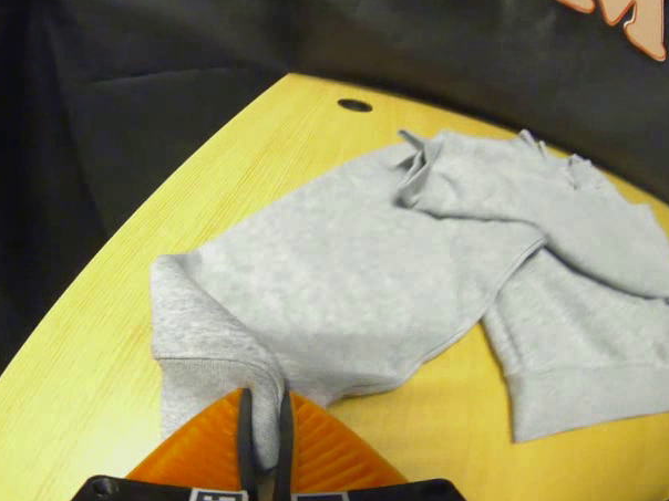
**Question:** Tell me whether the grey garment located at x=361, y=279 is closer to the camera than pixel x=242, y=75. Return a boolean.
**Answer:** true

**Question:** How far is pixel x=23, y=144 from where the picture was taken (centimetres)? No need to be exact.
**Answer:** ~35 cm

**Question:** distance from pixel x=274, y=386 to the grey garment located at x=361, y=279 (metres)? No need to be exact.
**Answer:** ~0.11 m

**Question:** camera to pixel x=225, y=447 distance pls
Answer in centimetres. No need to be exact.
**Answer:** ~9 cm

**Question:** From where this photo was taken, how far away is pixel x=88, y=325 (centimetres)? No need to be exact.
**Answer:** ~16 cm

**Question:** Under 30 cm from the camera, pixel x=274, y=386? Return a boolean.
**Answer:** true

